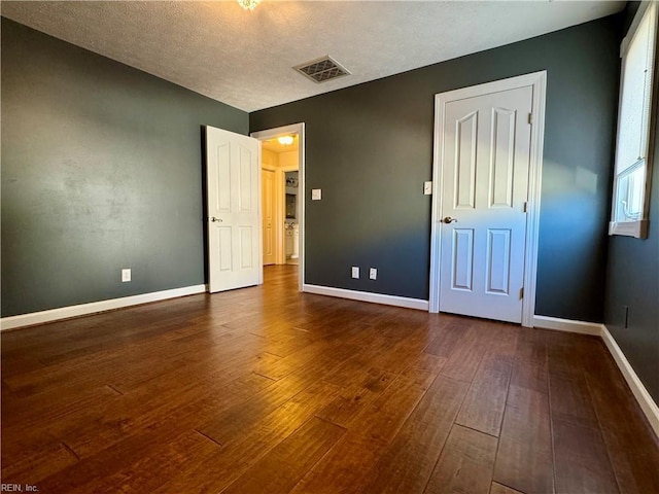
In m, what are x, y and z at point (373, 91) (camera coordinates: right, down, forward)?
(0.46, -1.64, 3.23)

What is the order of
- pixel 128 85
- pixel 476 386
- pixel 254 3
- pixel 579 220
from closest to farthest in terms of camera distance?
pixel 476 386 < pixel 254 3 < pixel 579 220 < pixel 128 85

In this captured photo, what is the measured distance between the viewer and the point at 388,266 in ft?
10.6

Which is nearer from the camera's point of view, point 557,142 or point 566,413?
point 566,413

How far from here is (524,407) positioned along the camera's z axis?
1414 mm

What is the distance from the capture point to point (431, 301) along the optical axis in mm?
2969

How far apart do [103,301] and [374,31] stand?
11.0 feet

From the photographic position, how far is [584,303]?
2354 mm

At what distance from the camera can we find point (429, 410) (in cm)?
138

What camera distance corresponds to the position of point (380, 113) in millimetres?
3195

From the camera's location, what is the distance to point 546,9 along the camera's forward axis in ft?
6.94

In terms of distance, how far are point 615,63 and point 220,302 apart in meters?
3.90

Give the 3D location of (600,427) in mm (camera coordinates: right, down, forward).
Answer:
(1118, 744, 1266)

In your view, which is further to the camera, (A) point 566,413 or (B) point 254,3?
(B) point 254,3

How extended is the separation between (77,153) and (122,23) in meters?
1.15

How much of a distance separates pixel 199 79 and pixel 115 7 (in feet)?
3.62

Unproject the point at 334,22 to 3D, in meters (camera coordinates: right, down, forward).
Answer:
(0.03, -1.66, 2.26)

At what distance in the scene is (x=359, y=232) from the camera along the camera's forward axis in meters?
3.42

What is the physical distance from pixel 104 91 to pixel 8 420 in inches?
110

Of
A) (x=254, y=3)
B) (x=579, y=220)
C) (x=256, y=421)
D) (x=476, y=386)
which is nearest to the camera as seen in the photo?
(x=256, y=421)

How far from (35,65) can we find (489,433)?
391cm

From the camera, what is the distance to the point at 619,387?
159 cm

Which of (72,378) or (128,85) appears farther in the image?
(128,85)
